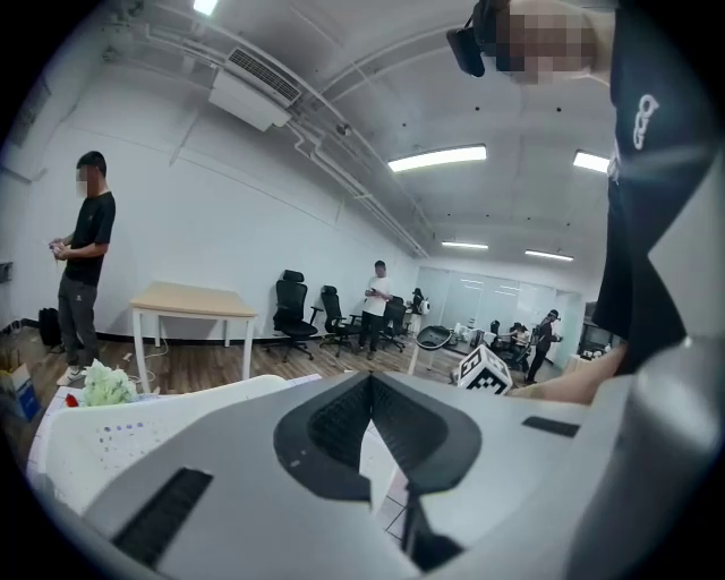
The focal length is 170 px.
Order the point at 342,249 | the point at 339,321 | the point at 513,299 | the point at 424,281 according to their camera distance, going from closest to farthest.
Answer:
the point at 339,321 → the point at 342,249 → the point at 513,299 → the point at 424,281

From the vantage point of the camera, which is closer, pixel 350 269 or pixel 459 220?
pixel 350 269

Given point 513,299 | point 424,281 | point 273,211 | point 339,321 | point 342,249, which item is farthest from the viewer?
point 424,281

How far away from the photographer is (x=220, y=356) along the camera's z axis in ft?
5.279

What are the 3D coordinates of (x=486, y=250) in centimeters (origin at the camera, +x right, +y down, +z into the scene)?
(372.4, -118.9, 460.0)

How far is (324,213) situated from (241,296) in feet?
6.278

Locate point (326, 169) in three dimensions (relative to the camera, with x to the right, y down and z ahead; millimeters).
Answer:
(-564, -1740, 2156)

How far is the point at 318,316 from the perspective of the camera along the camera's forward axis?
3115 millimetres

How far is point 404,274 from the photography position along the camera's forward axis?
18.442 ft

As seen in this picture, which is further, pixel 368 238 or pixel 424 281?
pixel 424 281

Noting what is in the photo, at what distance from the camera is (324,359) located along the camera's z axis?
2438 mm

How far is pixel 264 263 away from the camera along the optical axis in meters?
2.208

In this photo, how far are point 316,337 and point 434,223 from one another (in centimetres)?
445.9

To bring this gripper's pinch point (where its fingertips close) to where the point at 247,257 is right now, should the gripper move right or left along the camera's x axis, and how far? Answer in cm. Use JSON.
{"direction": "left", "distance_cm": 158.8}

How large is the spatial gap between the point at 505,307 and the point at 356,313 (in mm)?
4108

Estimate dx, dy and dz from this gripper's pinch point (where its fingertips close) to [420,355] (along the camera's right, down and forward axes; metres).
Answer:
(1.193, 1.389, 3.411)

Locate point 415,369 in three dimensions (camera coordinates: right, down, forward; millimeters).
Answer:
(849, 1391, 2736)

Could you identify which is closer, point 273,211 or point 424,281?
point 273,211

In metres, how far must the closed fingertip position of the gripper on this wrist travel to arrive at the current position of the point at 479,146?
2.221

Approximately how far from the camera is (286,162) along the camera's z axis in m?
2.105

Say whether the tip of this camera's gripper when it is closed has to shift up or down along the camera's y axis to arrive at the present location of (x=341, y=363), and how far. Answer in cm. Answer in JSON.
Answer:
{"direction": "down", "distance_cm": 107.0}

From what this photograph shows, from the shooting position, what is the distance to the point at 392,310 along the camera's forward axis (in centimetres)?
336.1

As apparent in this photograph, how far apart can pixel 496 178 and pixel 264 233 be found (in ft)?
13.327

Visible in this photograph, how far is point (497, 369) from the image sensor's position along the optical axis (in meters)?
0.213

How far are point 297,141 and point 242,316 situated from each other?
2.720 m

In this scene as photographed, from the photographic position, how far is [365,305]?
2.974m

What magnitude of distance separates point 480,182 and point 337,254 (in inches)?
126.30
